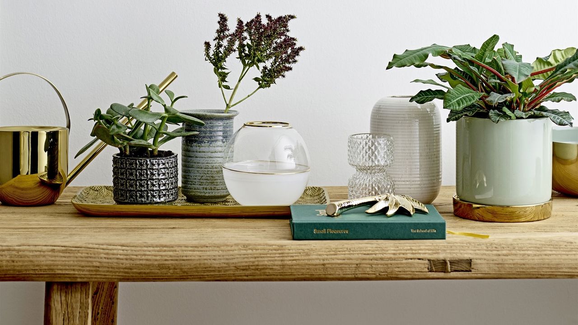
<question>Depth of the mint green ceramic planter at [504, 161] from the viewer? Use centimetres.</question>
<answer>approx. 112.0 centimetres</answer>
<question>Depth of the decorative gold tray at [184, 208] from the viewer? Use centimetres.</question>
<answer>approx. 116.9 centimetres</answer>
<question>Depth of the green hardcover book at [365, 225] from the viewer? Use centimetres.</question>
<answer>approx. 105.6 centimetres</answer>
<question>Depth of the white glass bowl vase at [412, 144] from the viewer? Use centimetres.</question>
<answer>approx. 121.6 centimetres</answer>
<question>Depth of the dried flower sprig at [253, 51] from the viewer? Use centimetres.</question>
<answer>approx. 119.9 centimetres</answer>
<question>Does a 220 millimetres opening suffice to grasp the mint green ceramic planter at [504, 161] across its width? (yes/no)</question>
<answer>yes</answer>
